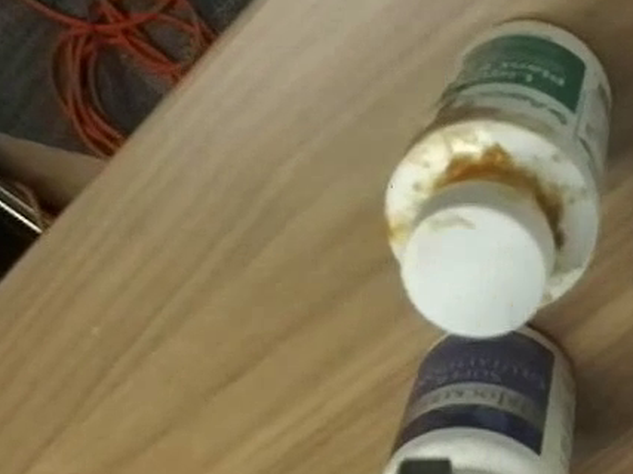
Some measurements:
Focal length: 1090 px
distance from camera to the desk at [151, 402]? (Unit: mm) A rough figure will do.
347 millimetres
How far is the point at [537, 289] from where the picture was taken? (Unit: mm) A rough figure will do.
190 millimetres
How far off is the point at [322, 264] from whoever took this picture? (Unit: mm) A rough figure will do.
311 millimetres
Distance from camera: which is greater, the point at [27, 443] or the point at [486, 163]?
The point at [27, 443]
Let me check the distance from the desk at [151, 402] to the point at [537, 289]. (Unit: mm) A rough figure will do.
185 millimetres
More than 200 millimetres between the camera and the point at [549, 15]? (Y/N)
Y
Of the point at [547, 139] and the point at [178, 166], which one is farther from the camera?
The point at [178, 166]
